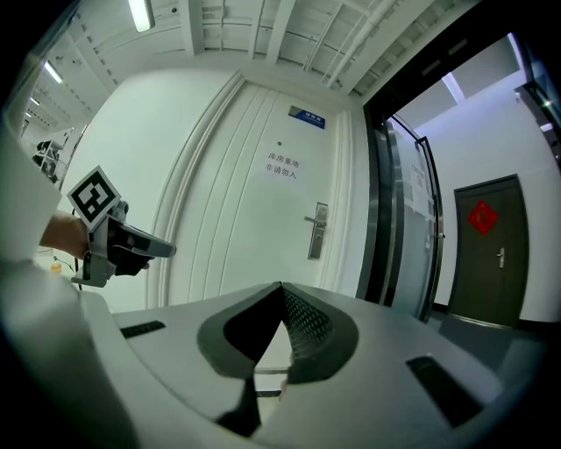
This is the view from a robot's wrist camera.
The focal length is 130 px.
[INFO] measured depth of the lock plate at (316,231): 76cm
[INFO] camera depth of the surface at (279,255): 70cm
[INFO] closer one (the surface at (296,306), the surface at (197,171)): the surface at (296,306)
[INFO] the surface at (334,103) camera distance: 92cm
[INFO] straight-line distance the surface at (279,255) to the lock plate at (316,231): 26cm
[INFO] farther from lens, the surface at (195,181) or the surface at (283,109): the surface at (283,109)
[INFO] depth to the surface at (301,274): 72cm
